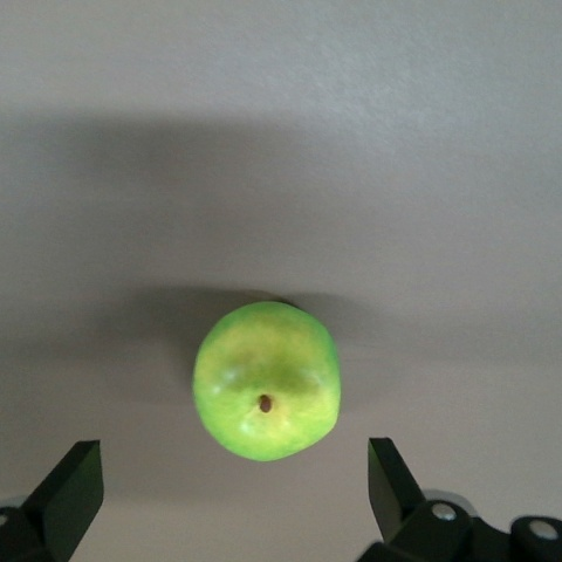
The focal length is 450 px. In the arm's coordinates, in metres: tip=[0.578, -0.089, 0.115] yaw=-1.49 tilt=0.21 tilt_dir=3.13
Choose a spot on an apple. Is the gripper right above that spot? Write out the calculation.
Apple: at (267, 382)
Where the gripper would land: (243, 373)
Offset right in the image ≈ 0.012 m
Offset up in the image ≈ -0.004 m
Image right, in the arm's axes = (cos(yaw), sin(yaw)) = (cos(-1.49), sin(-1.49)) = (0.081, -0.997)
Image up, in the arm's axes = (-sin(yaw), cos(yaw)) = (0.997, 0.081)
Move = offset right × image right + offset up × image up = 0.012 × (0.081, -0.997) + (-0.004) × (0.997, 0.081) = (-0.003, -0.012) m
Goal = tip + move = (0.578, -0.089) + (-0.003, -0.012) = (0.575, -0.101) m
Distance to move = √((-0.003)² + (-0.012)²) = 0.012 m
Lined up (within 0.02 m)? 0.012 < 0.02, so yes
